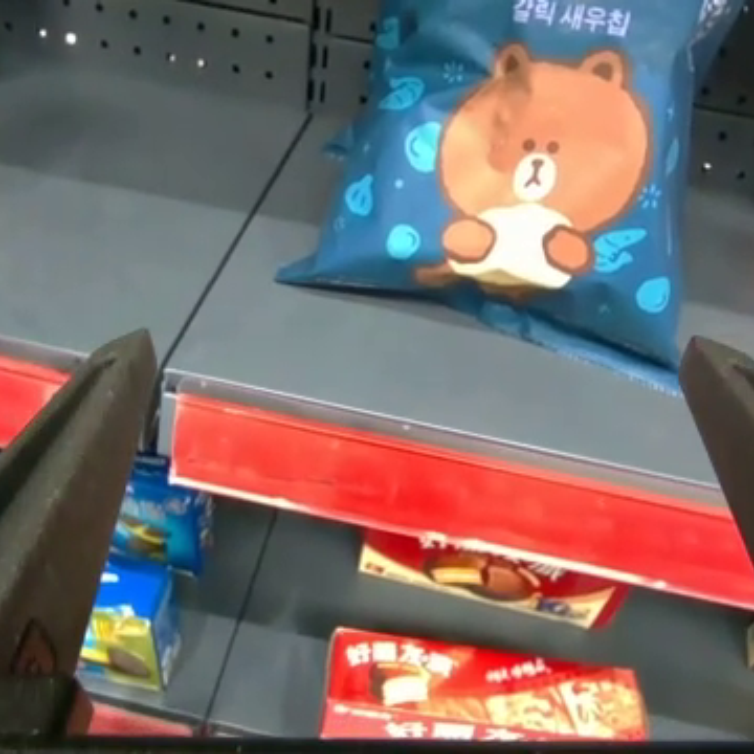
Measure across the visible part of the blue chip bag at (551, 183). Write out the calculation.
Physical size ≈ 14.8 cm
Edges: (347, 167), (681, 194)
Size in the image = √((681 − 347)² + (194 − 167)²) = 335 px
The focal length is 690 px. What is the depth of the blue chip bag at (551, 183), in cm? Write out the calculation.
Distance from the camera = focal length × physical size / size in the image = 690 × 14.8 / 335 = 30.5 cm
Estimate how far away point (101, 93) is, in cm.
48.1
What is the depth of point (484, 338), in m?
0.340
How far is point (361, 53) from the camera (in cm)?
46.7
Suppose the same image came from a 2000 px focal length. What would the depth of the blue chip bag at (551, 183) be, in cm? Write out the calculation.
Distance from the camera = focal length × physical size / size in the image = 2000 × 14.8 / 335 = 88.4 cm
